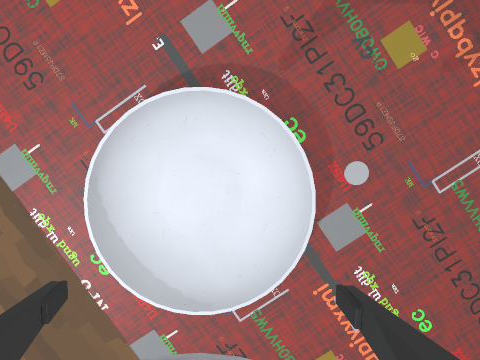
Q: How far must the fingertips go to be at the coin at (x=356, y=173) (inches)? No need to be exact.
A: 11 inches
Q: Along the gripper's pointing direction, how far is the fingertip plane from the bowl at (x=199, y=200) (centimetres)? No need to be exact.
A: 23 centimetres
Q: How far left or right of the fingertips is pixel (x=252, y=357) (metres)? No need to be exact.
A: right by 0.05 metres
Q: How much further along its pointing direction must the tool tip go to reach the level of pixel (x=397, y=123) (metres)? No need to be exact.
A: 0.23 metres
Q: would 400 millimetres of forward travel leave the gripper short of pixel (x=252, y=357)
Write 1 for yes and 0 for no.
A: 0
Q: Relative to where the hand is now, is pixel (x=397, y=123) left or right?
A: right
